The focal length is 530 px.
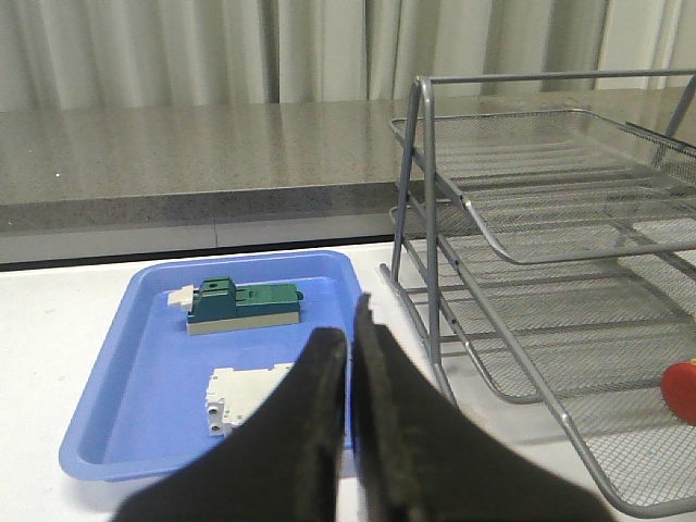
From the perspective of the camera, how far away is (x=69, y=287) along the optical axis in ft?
2.210

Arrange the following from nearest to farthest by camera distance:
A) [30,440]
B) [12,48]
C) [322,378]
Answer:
[322,378] → [30,440] → [12,48]

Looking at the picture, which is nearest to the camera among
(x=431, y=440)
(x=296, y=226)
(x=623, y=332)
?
(x=431, y=440)

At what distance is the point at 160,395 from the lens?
48.8 centimetres

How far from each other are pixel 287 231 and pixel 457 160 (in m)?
0.269

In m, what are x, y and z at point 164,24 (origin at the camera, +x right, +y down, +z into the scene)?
(-0.404, -0.466, 1.179)

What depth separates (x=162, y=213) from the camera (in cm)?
71.3

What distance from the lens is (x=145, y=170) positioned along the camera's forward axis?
0.797 m

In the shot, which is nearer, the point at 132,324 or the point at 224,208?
the point at 132,324

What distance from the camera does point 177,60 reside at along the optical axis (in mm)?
1203

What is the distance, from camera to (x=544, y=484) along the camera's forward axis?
0.059 m

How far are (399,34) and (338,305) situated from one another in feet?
2.706

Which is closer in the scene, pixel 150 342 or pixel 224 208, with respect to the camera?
pixel 150 342

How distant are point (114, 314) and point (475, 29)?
3.389 feet

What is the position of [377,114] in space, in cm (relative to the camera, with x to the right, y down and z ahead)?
(6.1, -25.9, 112.9)

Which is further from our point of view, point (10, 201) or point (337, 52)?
point (337, 52)

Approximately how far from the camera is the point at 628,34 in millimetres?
1289

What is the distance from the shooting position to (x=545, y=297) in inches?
23.91

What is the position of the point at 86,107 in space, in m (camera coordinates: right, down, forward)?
(-0.592, -0.293, 1.213)

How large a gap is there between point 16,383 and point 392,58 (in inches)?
39.80

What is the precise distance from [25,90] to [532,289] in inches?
45.19

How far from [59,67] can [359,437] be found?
1285 millimetres

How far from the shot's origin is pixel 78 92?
1.191 metres
